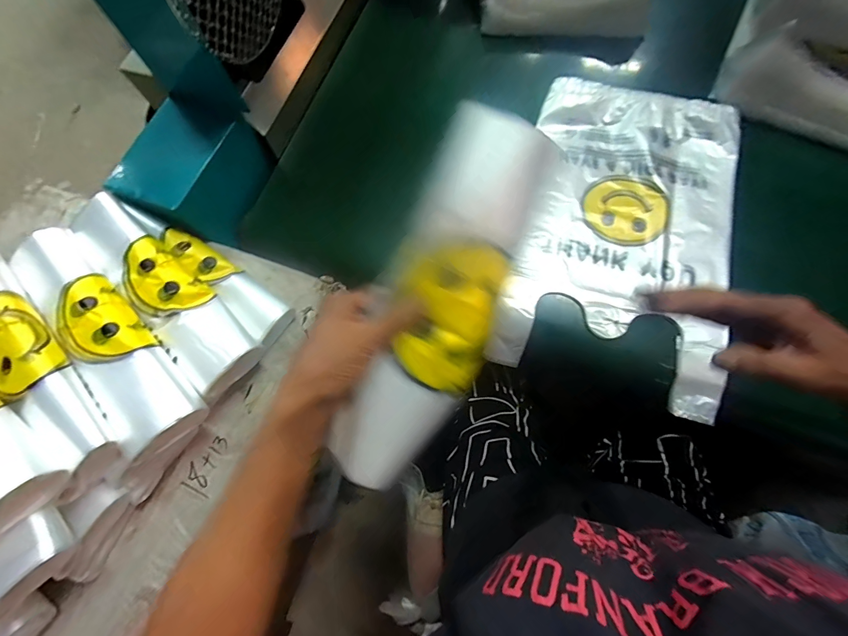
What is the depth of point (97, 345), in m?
0.396
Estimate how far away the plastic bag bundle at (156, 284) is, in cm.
46.3
